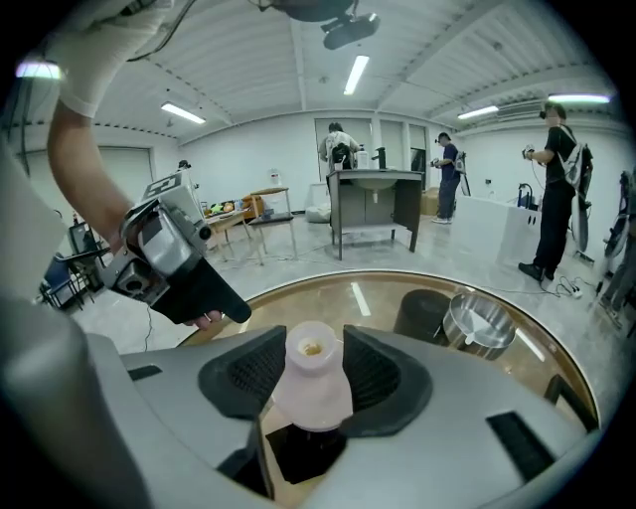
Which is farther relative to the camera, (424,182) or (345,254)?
(424,182)

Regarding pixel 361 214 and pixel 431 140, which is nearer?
pixel 361 214

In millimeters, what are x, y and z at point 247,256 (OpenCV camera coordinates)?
(-784, 46, 1652)

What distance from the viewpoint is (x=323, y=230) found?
7.948 ft

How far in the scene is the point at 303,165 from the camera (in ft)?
12.245

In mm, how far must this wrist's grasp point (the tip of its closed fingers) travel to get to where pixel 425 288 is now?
267

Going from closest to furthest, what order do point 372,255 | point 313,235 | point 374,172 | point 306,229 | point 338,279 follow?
point 338,279 < point 374,172 < point 372,255 < point 313,235 < point 306,229

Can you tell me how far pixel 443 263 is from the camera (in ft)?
3.593

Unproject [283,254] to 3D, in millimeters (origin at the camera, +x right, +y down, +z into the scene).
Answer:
(-353, 11, 1634)

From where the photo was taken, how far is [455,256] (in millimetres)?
1172

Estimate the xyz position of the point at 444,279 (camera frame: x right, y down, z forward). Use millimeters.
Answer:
(253, 53, 239)

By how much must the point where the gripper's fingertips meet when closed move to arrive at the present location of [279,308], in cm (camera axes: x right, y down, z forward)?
(-5.9, 5.0, 15.8)

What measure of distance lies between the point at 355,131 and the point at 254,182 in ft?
10.461

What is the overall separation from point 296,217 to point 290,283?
11.913ft

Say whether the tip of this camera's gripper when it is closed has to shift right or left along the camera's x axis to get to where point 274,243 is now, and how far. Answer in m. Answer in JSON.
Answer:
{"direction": "left", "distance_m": 0.552}

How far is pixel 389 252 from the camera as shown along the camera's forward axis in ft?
4.682

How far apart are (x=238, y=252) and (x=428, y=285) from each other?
200.6 cm

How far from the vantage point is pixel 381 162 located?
1.060 metres

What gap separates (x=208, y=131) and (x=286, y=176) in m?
2.738

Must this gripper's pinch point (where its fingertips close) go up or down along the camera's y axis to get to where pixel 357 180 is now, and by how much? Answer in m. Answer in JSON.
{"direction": "up", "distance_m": 0.664}

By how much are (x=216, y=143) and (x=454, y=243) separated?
5.773 metres

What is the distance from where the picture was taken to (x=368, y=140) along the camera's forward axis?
11.805ft

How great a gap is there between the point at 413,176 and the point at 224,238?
298.1 centimetres

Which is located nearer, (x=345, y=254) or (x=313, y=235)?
(x=345, y=254)

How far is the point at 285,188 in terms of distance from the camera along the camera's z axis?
1.459m

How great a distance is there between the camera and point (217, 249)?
2.056 m

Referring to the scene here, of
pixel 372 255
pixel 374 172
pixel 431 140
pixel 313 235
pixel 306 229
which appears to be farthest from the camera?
pixel 431 140
